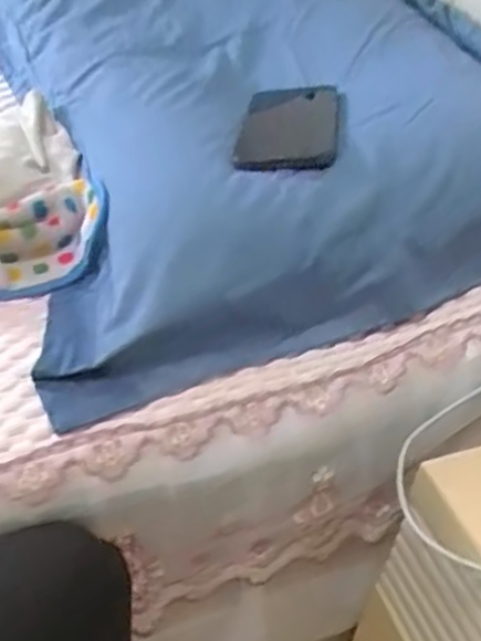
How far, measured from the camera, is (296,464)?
0.546 m

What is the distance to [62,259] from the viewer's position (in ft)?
2.005

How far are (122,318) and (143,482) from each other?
0.382 ft

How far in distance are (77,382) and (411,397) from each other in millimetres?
240

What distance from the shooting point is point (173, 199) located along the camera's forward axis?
0.579 m

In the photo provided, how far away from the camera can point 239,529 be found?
56.6 centimetres

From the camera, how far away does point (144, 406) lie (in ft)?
1.699

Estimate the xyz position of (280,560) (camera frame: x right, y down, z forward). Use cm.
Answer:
(3.2, 19.4, 59.4)

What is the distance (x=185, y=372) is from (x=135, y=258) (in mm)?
94

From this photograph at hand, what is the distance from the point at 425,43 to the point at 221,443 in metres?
0.399

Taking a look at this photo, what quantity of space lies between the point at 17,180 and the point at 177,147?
0.155 metres

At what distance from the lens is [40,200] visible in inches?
24.29

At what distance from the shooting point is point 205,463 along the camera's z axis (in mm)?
521

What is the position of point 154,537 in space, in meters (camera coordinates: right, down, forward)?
(-0.063, 0.158, 0.542)

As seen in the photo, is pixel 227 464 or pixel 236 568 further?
pixel 236 568

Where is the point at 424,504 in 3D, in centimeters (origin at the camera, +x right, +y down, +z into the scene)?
(13.0, 13.0, 52.0)

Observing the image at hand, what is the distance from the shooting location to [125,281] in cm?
55.6

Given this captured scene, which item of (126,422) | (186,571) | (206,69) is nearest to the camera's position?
(126,422)

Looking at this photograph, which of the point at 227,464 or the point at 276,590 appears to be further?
the point at 276,590

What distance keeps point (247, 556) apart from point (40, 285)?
0.879ft

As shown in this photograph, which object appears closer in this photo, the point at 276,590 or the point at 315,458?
the point at 315,458

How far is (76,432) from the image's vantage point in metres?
0.500

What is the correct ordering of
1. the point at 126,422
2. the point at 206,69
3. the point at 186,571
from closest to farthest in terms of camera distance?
the point at 126,422 < the point at 186,571 < the point at 206,69
